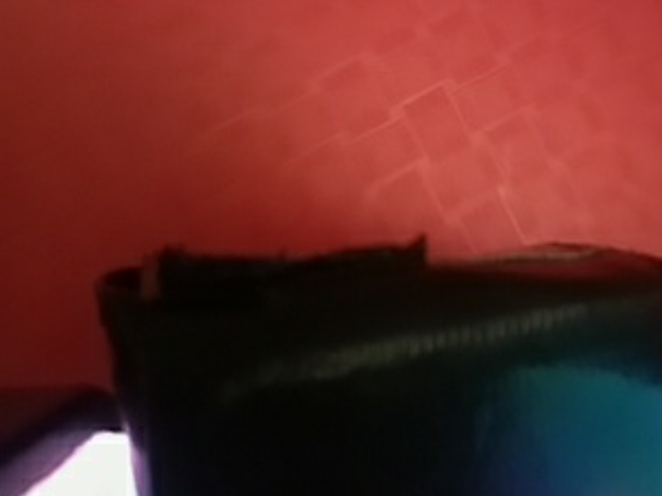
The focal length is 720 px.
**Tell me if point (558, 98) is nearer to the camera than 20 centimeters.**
yep

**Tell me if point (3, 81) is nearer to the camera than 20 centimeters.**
yep

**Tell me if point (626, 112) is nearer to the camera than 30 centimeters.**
yep

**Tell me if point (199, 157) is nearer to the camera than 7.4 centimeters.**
nope

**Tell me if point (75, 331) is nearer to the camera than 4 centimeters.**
nope

